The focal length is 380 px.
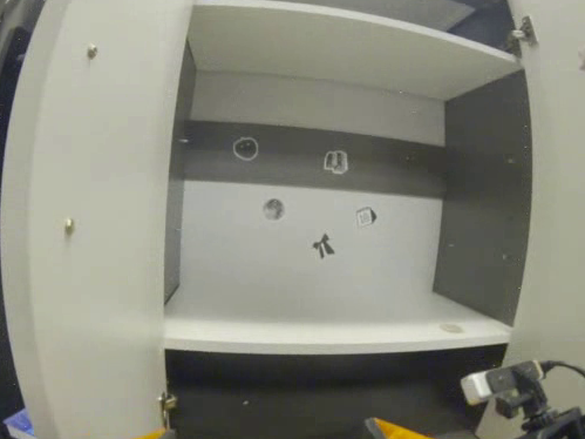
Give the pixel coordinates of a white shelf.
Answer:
[328,331]

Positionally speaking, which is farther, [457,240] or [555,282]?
[457,240]

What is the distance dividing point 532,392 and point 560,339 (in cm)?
14.3

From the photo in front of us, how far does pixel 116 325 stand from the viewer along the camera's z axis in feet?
0.727

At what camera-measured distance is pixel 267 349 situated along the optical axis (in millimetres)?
387

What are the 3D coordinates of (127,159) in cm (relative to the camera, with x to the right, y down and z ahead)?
(-11.2, -4.9, 23.6)

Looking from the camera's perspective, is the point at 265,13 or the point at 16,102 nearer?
the point at 16,102

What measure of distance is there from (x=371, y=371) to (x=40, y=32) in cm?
70.4

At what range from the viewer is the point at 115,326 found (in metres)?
0.219

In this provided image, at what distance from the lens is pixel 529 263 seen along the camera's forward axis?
441mm

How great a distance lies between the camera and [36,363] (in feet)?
0.380

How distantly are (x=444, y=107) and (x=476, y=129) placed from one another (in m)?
0.112

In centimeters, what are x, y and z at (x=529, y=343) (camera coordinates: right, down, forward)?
(33.1, 18.4, 41.4)

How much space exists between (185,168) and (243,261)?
0.198 m

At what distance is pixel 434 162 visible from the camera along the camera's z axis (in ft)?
2.148

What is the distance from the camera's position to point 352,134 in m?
0.631

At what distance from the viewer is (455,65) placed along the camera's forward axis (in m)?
0.493

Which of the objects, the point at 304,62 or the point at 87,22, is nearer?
the point at 87,22
